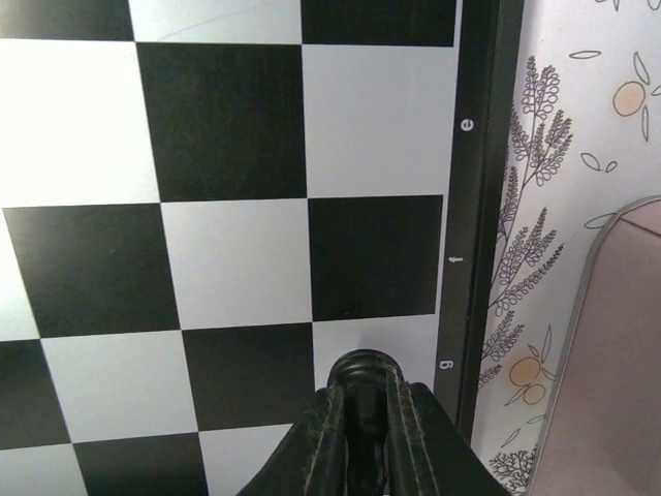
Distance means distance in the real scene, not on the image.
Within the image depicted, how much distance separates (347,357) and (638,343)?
0.08 metres

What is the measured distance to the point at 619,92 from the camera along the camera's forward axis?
113mm

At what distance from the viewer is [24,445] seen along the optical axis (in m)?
0.12

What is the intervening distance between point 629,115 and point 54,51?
13.7cm

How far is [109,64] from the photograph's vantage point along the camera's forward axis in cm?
8.9

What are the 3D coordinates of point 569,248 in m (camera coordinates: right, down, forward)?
(0.073, 0.000, 0.129)

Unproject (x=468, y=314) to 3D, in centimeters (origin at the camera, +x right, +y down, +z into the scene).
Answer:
(3.7, 1.8, 11.5)

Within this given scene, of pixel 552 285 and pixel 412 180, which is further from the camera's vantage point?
pixel 552 285

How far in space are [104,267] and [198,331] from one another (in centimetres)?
2.6

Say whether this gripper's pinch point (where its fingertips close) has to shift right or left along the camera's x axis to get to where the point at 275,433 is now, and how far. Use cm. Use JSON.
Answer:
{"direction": "left", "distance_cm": 2.5}

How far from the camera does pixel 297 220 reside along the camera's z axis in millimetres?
102

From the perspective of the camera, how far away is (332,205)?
0.10m

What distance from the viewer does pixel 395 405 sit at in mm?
75

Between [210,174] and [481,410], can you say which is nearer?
[210,174]

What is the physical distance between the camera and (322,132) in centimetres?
9.6

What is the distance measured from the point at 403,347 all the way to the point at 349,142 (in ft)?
0.18

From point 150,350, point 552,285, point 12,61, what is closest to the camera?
point 12,61

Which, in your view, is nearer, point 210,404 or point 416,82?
point 416,82

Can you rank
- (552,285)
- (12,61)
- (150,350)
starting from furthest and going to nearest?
(552,285) > (150,350) > (12,61)

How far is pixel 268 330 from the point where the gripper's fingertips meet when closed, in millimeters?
34

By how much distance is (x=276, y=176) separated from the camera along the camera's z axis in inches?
3.88

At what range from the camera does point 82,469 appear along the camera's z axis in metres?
0.12

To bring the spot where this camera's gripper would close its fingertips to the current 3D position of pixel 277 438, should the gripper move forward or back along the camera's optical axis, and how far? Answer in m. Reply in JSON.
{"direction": "forward", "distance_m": 0.030}

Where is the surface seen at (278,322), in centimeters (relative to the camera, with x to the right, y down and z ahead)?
(-1.3, 1.9, 11.1)

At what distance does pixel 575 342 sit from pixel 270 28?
12.8 centimetres

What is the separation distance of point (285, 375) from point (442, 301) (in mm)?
45

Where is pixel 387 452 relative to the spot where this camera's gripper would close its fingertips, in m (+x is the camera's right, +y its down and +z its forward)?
(-0.001, -0.004, -0.029)
